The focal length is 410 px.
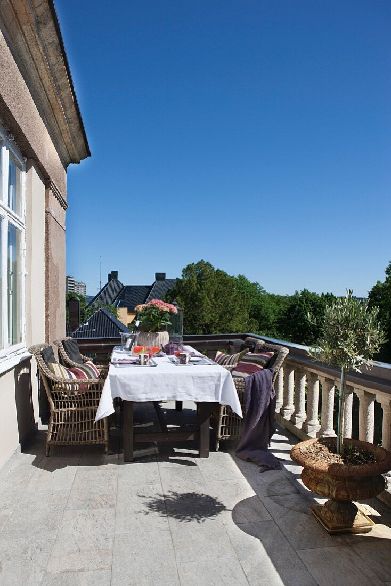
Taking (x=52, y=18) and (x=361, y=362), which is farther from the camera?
(x=52, y=18)

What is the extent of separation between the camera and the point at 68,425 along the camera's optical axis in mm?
3334

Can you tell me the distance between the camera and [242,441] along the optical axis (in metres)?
3.38

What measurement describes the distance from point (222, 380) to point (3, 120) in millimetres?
2543

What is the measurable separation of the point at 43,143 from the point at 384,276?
30.2 m

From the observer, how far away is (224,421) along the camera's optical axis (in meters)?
3.49

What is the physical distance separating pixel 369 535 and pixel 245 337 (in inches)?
153

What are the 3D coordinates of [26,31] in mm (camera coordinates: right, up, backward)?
(-1295, 2001, -3168)

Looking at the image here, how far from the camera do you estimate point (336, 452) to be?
229cm

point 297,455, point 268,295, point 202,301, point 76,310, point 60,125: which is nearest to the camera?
point 297,455

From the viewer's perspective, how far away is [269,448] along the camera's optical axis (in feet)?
11.5

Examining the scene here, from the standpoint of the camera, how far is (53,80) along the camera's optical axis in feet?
12.7

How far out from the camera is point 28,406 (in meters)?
3.72

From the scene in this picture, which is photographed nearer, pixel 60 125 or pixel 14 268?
pixel 14 268

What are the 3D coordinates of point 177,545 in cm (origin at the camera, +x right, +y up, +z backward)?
(-9, -127, -207)

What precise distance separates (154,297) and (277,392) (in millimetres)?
42563

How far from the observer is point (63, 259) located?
561cm

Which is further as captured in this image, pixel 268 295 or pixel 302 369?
pixel 268 295

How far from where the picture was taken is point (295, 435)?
389 centimetres

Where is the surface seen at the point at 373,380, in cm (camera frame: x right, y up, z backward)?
(115, -56, -266)

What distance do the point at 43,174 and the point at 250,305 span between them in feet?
114

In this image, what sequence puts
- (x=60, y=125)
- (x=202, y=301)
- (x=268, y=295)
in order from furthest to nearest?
(x=268, y=295) → (x=202, y=301) → (x=60, y=125)

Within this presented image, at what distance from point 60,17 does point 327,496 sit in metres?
4.02
